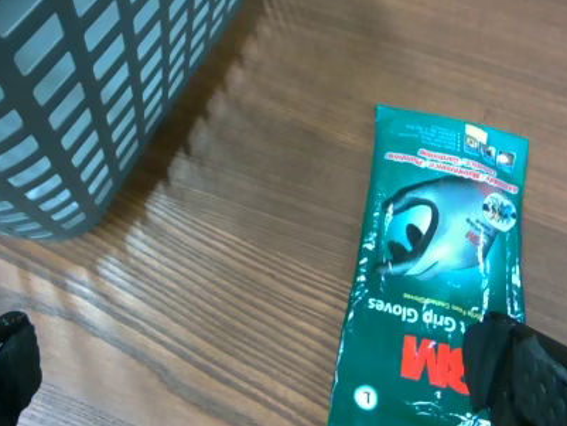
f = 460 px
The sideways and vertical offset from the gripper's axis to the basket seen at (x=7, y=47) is 9.0 cm to the left and 4.1 cm up.
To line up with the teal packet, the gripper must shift right.
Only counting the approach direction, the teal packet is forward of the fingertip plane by 21.5 cm.
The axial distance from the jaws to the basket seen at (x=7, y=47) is 9.7 cm.
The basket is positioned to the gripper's left.
